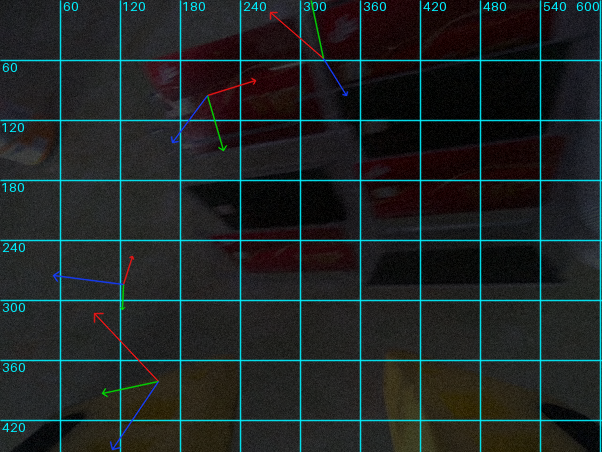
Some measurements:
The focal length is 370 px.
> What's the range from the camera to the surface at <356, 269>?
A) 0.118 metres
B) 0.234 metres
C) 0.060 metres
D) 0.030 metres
B
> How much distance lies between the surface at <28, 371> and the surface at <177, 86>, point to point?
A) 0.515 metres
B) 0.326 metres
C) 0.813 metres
B
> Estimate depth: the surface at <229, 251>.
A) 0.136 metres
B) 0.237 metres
B
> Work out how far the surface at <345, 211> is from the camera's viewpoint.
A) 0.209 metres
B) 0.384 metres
A
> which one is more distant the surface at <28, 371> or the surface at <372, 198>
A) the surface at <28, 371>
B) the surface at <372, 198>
A
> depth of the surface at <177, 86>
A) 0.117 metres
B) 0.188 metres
B
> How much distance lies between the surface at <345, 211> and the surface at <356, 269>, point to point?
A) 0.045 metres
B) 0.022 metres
A
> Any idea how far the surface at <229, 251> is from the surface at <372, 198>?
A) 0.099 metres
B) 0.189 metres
A
